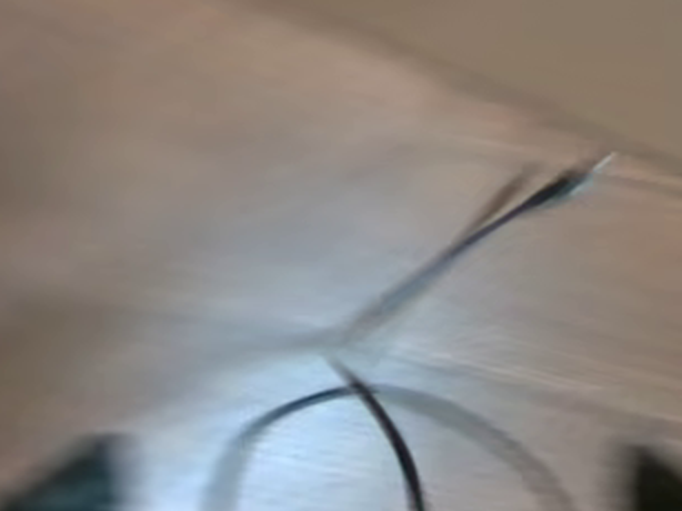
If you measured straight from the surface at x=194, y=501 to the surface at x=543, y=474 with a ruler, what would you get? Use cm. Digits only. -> 18.7
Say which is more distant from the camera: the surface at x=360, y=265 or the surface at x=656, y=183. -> surface at x=656, y=183
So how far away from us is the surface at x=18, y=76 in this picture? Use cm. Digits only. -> 34.3
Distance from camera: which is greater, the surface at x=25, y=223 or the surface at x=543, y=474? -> surface at x=543, y=474
